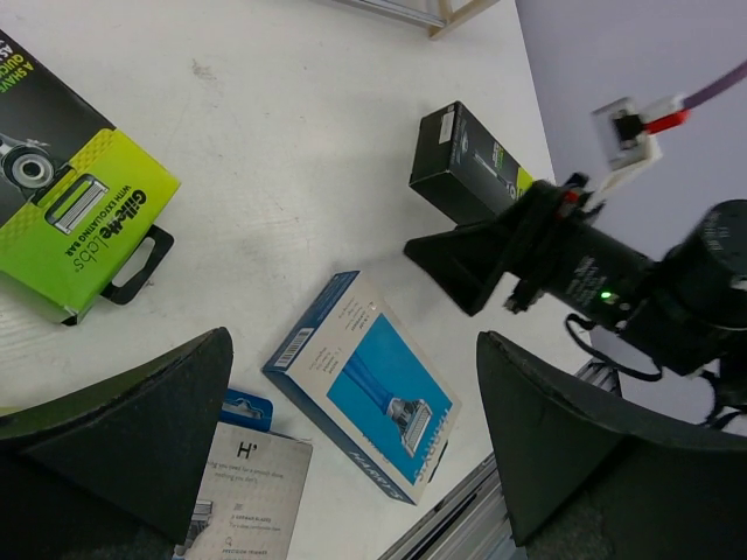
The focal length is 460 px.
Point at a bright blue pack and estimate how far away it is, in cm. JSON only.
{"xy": [348, 364], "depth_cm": 37.3}
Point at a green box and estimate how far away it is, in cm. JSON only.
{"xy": [84, 195], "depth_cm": 23.9}
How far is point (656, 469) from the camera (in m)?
0.057
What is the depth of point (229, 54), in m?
0.371
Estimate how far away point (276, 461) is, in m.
0.318
